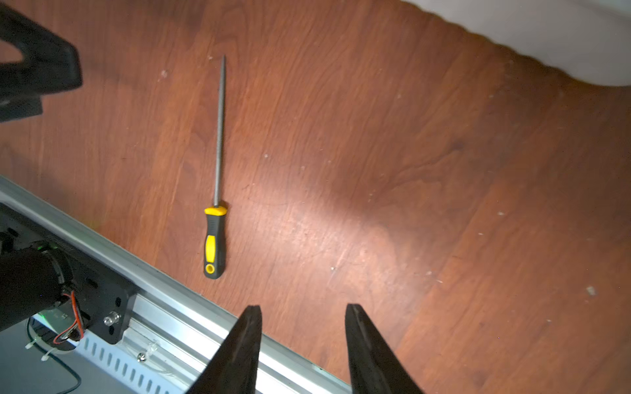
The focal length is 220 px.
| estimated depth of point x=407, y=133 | 15.9 cm. |
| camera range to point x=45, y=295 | 21.2 cm. |
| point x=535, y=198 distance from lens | 15.1 cm. |
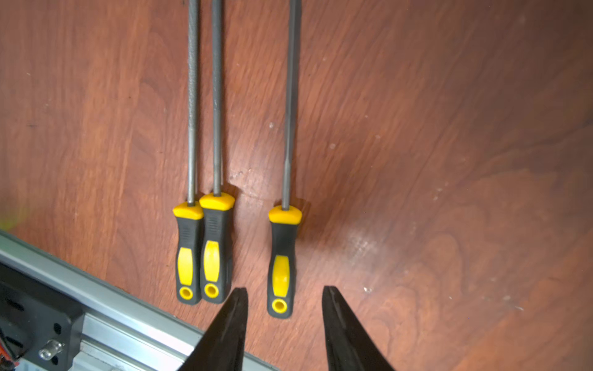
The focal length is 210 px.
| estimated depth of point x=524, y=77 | 8.8 cm. |
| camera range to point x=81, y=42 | 10.3 cm. |
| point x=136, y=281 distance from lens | 14.0 cm. |
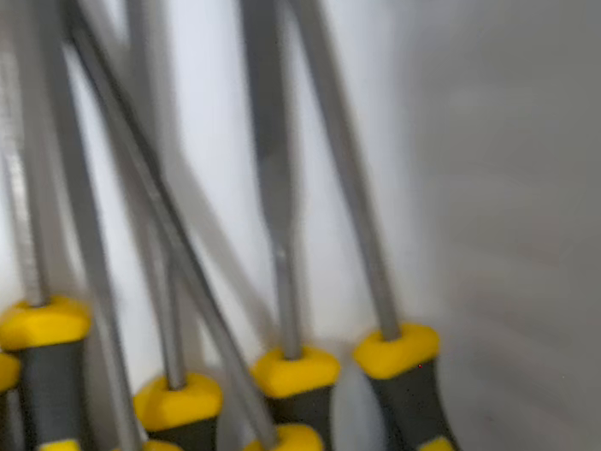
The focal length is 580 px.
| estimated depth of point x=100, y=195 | 10.0 cm. |
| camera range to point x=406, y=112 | 11.9 cm. |
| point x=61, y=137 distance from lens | 9.5 cm. |
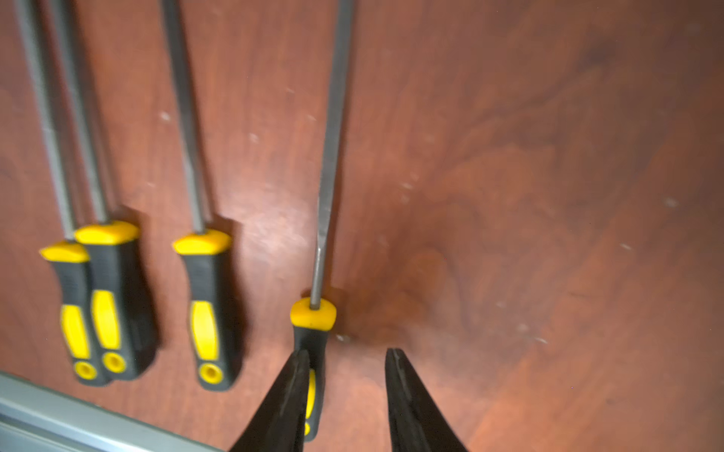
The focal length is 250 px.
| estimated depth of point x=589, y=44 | 7.6 cm. |
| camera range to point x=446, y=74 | 8.0 cm. |
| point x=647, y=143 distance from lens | 8.3 cm. |
